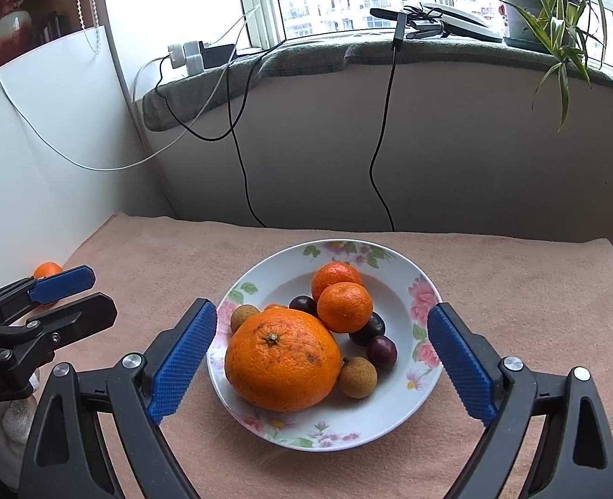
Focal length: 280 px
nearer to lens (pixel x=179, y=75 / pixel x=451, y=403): Pixel x=451, y=403.
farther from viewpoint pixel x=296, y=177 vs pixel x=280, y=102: Pixel x=296, y=177.
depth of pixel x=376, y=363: 17.7 centimetres.
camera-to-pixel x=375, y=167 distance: 38.5 centimetres.
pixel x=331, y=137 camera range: 37.5 centimetres.
